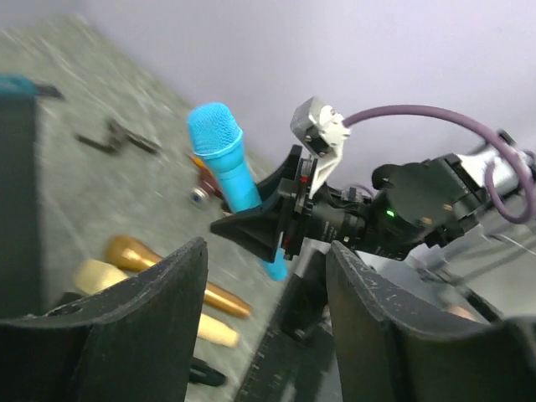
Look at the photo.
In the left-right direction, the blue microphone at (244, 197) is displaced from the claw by 3 cm to the left.
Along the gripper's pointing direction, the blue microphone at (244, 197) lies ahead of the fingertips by 15 cm.
